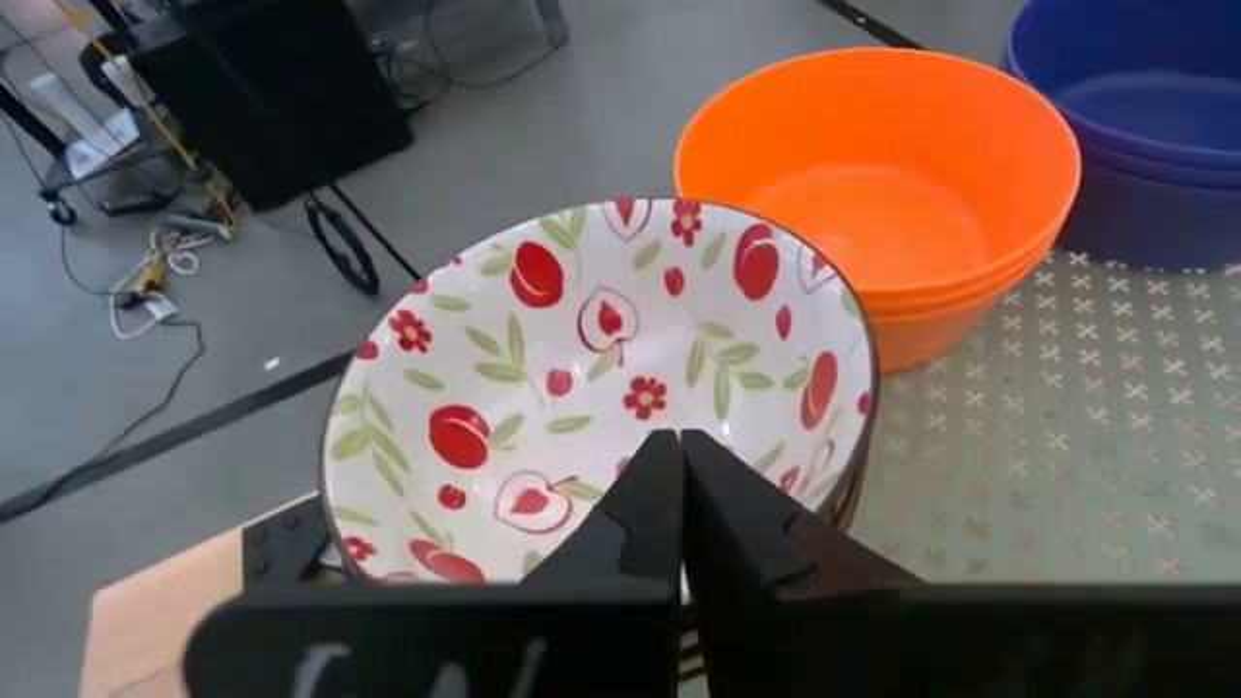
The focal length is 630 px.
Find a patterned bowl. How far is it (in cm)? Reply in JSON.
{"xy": [640, 317], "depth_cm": 18.7}
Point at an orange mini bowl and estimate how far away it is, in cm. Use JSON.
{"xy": [889, 148], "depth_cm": 23.8}
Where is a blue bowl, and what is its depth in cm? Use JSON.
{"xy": [1131, 61], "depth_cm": 24.2}
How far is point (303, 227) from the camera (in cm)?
202.1
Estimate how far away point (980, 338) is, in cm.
21.3
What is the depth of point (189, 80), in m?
1.770
